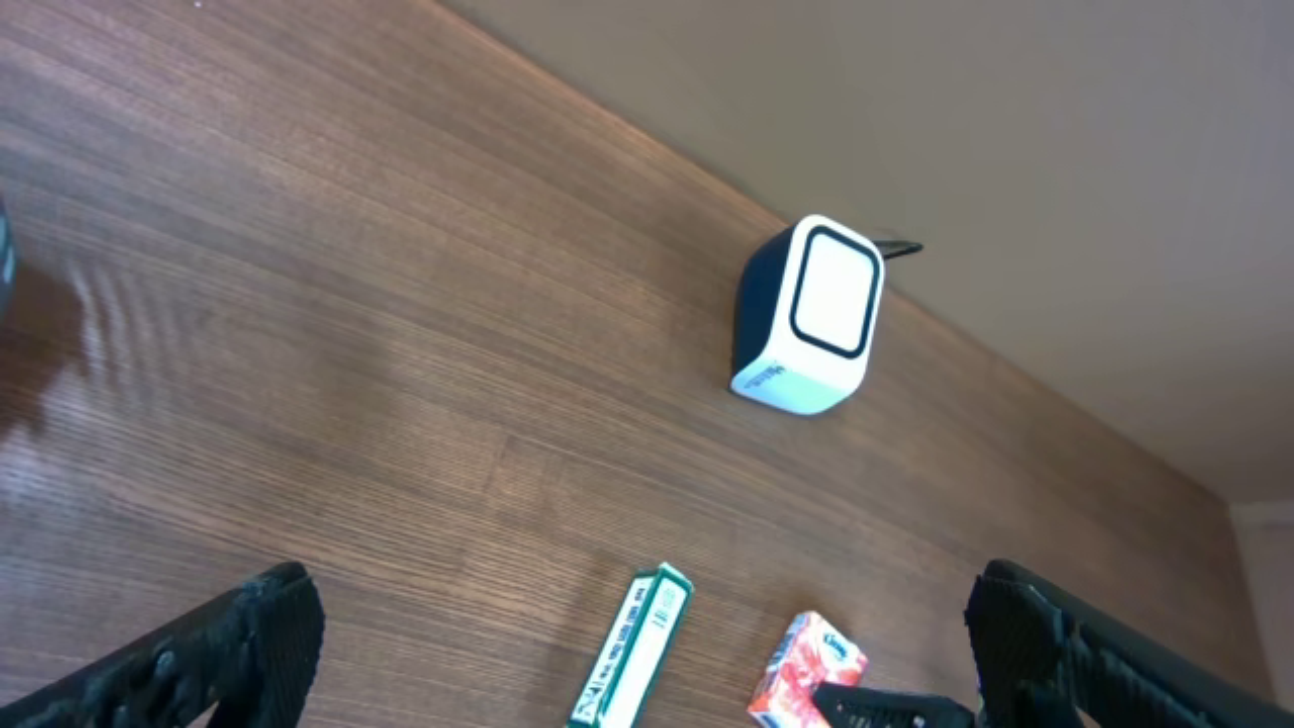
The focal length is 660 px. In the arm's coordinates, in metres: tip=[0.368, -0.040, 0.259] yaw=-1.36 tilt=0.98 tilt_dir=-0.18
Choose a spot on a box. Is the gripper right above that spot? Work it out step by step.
Box: pixel (654, 607)
Where the gripper would land: (358, 636)
Error right in the picture ≈ 0.145 m
Error up in the picture ≈ 0.018 m
Picture right, in the arm's axes = (cos(yaw), sin(yaw)) = (cos(-1.36), sin(-1.36)) = (0.209, -0.978)
Picture up, in the arm's axes = (-sin(yaw), cos(yaw)) = (0.978, 0.209)
Move = error right × picture right + error up × picture up = 0.145 × (0.209, -0.978) + 0.018 × (0.978, 0.209) = (0.048, -0.138) m
New position = tip + move = (0.368, -0.040) + (0.048, -0.138) = (0.416, -0.178) m
Length of the move = √(0.048² + (-0.138)²) = 0.146 m
Lined up (within 0.02 m)? 0.146 ≥ 0.02, so no
